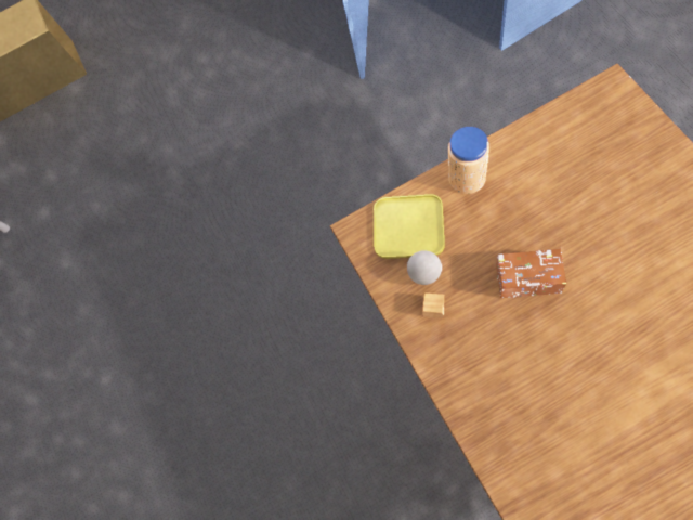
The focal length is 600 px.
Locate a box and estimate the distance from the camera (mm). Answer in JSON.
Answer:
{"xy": [531, 273], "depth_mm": 1145}

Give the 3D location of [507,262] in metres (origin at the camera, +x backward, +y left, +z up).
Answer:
(-1.159, -0.309, -0.005)

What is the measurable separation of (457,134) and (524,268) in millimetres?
288

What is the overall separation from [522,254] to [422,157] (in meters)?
0.928

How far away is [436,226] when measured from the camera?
127.2 cm

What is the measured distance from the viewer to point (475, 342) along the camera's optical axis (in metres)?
1.178

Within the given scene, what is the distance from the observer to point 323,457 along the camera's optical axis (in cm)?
173.9

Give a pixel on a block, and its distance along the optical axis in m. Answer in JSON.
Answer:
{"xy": [433, 306], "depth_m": 1.177}

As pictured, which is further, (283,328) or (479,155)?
(283,328)

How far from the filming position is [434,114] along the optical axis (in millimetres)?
2074

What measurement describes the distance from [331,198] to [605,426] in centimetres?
118.3

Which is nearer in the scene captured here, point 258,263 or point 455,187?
point 455,187

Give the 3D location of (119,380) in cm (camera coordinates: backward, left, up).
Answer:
(-192.3, 72.3, -38.5)

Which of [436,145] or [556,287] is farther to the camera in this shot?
[436,145]

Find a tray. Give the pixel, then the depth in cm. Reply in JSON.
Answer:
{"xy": [408, 225], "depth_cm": 128.3}

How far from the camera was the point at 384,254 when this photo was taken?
127.0cm

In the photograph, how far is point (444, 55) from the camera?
215.1 cm

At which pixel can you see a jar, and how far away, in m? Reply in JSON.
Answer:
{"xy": [468, 159], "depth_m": 1.156}

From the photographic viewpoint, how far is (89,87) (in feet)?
7.775

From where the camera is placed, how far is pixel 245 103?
2.220m

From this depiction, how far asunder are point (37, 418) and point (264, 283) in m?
0.839
